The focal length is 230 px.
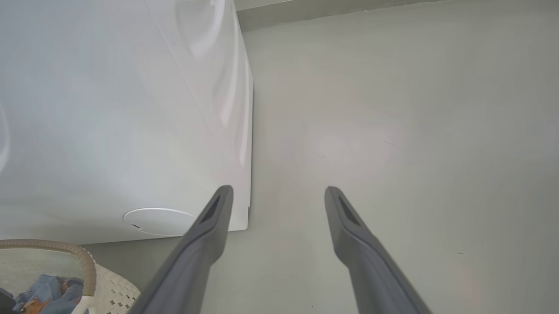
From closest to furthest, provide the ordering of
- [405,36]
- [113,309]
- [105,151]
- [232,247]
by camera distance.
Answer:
[105,151], [113,309], [232,247], [405,36]

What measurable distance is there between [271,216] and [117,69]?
33.5 centimetres

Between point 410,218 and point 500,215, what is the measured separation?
13.6 cm

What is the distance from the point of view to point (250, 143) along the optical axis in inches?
18.52

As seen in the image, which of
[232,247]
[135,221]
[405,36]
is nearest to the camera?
[135,221]

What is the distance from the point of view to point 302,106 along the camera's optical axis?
58.0cm

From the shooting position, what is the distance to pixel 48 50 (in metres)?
0.12

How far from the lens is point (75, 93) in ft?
0.49

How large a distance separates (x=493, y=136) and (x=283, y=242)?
45.4 cm

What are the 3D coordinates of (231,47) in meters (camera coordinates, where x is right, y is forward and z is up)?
(-0.085, 0.399, 0.192)

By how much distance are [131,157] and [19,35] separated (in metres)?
0.12

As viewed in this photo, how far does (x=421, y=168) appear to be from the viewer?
43.6 centimetres

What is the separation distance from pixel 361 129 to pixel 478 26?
1.642 feet

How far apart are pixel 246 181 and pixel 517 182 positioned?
0.46 m

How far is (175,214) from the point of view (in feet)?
1.05

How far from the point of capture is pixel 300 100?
597 millimetres

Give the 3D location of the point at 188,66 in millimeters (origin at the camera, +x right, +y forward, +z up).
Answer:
(-85, 211, 84)

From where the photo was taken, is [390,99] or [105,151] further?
[390,99]

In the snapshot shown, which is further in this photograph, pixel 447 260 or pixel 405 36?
pixel 405 36

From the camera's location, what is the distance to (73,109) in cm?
15.8

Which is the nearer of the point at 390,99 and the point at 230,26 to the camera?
the point at 230,26

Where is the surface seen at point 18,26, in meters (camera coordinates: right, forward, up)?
(-0.139, 0.108, 0.070)

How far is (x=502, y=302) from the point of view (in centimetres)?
29.6
